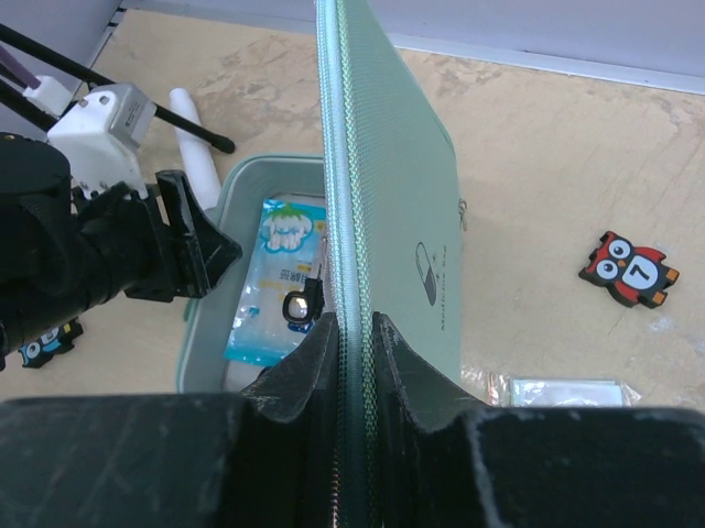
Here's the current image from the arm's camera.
[request] How far is the surface at (404,506) to the surface at (421,295)?
(1) 28 centimeters
(2) 7 centimeters
(3) 4 centimeters
(4) 14 centimeters
[reply] 4
[request] Figure out whether the surface at (17,145) or the surface at (608,287) is nearer the camera.
(1) the surface at (17,145)
(2) the surface at (608,287)
[reply] 1
[request] What's the distance to the surface at (270,234) from the camera position?
(1) 14 centimeters
(2) 46 centimeters
(3) 26 centimeters
[reply] 2
